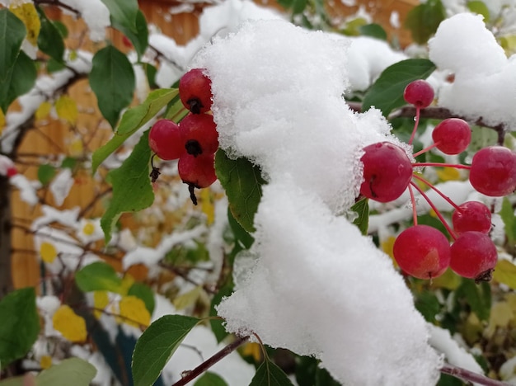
Does the cluster of red berry at [189, 134] fit in 30 mm of space side to side? Write 1 for yes and 0 for no.
1
Width of the red crabapple at [385, 171] please. Roughly is fine. Answer in a sentence.
A grasp on the red crabapple at [385, 171] requires a jaw opening of about 14 mm.
what depth is the green leaf at [129, 186] at
Roughly is fine. Answer in a sentence.
The green leaf at [129, 186] is at a depth of 220 mm.
How long is the cluster of red berry at [189, 134] from one end to the other? Roughly is fine. Answer in a sentence.
From one end to the other, the cluster of red berry at [189, 134] is roughly 36 mm.
How far should the jaws open to grab the berry stem at [435, 210]? Roughly is fine. Tell me briefly.
In reality, the berry stem at [435, 210] is 1 mm wide.
farther from camera: the red crabapple at [385, 171] or the cluster of red berry at [189, 134]? Answer in a sentence.
Of the red crabapple at [385, 171] and the cluster of red berry at [189, 134], the camera is farther from the cluster of red berry.
